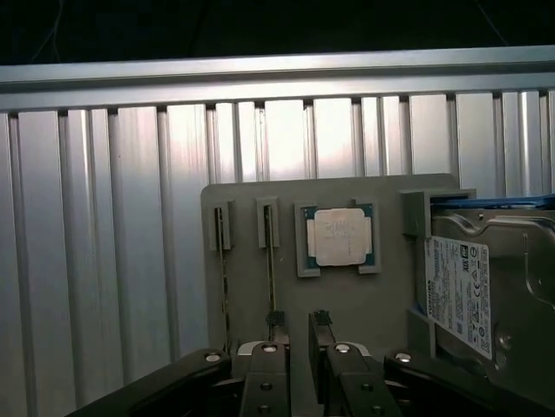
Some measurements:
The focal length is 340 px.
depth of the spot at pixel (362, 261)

About 26.0 centimeters.

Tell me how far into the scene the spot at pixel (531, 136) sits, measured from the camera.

About 28.7 centimeters.

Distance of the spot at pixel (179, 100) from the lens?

About 27.8 centimeters.

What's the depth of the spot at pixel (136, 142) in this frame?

About 27.7 centimeters.

